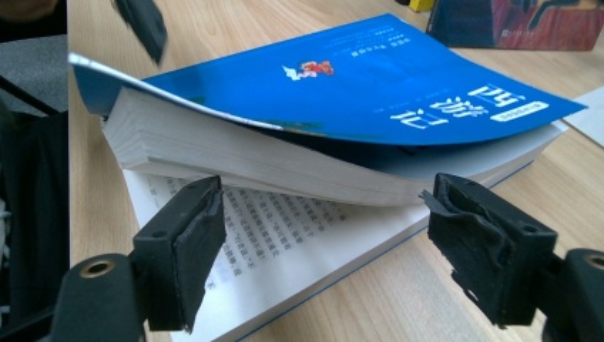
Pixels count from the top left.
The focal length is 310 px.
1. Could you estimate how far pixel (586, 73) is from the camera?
28.3cm
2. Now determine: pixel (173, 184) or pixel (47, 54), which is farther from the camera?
Pixel (47, 54)
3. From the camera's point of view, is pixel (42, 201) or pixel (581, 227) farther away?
Pixel (42, 201)
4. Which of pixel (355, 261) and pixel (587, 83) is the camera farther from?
Pixel (587, 83)
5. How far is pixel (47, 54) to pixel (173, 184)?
162.6cm
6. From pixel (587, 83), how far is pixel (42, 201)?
47.3cm
